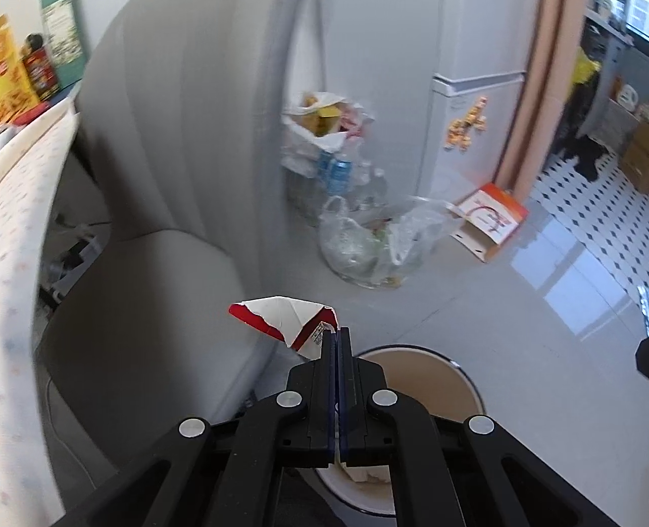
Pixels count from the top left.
i need the depth for the spot at pixel <327, 283>
1) 1.593 m
2) 0.592 m
3) 0.971 m
3
Can you tell if the spot at pixel <531, 228> is closer to the camera than the spot at pixel <434, 367>?
1) No
2) Yes
1
How much greater is the camera distance to the spot at pixel <578, 297> than to the spot at pixel <566, 410>?
1) 0.439 m
2) 1.759 m
3) 0.219 m
4) 0.878 m
3
hey which is further back, the spot at pixel <159, 107> or the spot at pixel <356, 279>
1) the spot at pixel <159, 107>
2) the spot at pixel <356, 279>
2
Please estimate how far the spot at pixel <159, 107> lies from the spot at pixel <434, 367>.
1) 0.570 m
2) 0.285 m
3) 0.071 m
4) 0.142 m
1
Between the spot at pixel <566, 410> and the spot at pixel <531, 228>, how far is it?
1) 0.346 m
2) 0.738 m
2
How far are the spot at pixel <327, 283> and the spot at pixel <578, 297> from each other?
1) 0.515 m
2) 3.165 m
3) 0.944 m
4) 1.728 m
3
